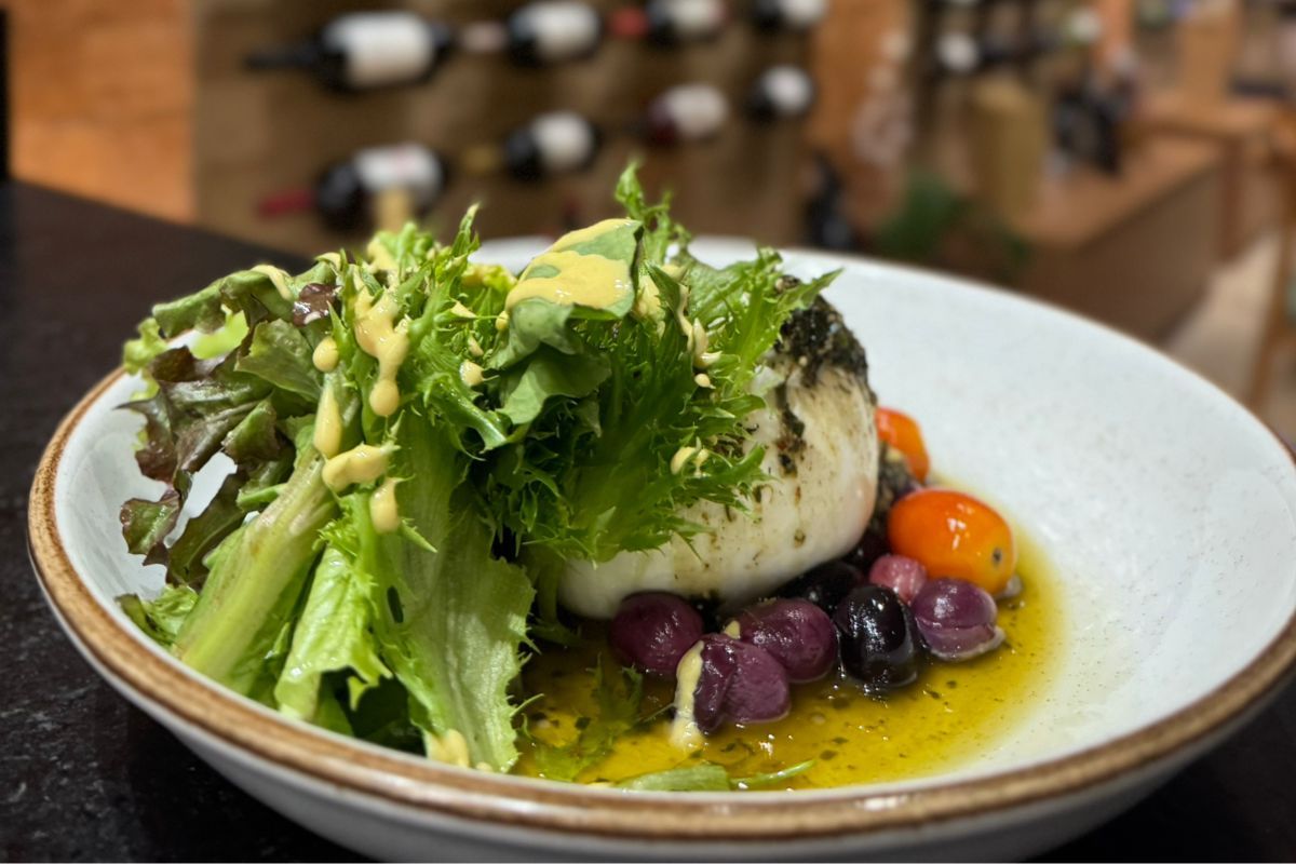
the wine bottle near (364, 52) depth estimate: 94.4 inches
